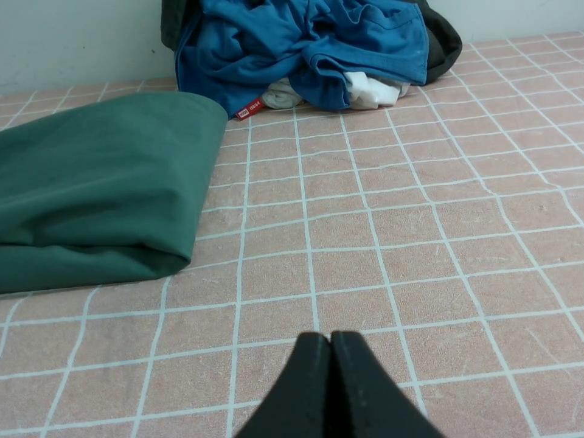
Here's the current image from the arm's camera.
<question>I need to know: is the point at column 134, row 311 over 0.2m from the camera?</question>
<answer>Yes</answer>
